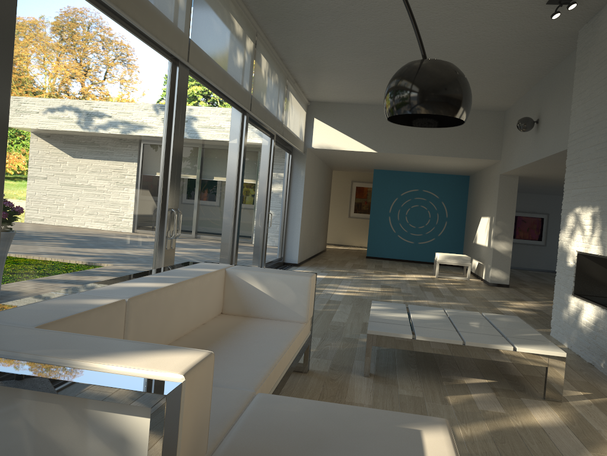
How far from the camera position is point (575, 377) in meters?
3.81

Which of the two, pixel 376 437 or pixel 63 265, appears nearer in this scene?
pixel 376 437

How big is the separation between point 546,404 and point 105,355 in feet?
9.29

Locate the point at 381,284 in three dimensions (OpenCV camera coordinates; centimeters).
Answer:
(122, 98, 822)

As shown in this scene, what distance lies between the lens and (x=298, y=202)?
31.9 feet

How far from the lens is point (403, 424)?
173 cm

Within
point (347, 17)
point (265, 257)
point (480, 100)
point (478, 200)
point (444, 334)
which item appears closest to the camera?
point (444, 334)

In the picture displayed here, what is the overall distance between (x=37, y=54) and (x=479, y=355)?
9.76ft

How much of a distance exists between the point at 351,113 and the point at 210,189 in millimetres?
5165

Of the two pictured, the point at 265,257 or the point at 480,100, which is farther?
the point at 480,100

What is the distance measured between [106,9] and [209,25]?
60.8 inches

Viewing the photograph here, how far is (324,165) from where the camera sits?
40.9 ft

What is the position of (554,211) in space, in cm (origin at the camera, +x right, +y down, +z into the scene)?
(635, -24, 1329)

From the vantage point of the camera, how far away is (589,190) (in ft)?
15.1

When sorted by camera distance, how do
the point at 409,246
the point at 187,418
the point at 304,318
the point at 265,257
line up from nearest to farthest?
the point at 187,418
the point at 304,318
the point at 265,257
the point at 409,246

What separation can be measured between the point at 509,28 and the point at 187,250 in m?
3.87

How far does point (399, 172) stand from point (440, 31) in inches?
289

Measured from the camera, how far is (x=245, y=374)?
2.11 m

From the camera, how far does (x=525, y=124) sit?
695 cm

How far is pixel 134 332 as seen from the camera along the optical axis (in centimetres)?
207

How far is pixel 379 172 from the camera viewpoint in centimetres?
1289

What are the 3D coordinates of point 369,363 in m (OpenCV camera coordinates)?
(0.43, 0.92, 3.41)

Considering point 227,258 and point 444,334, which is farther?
point 227,258
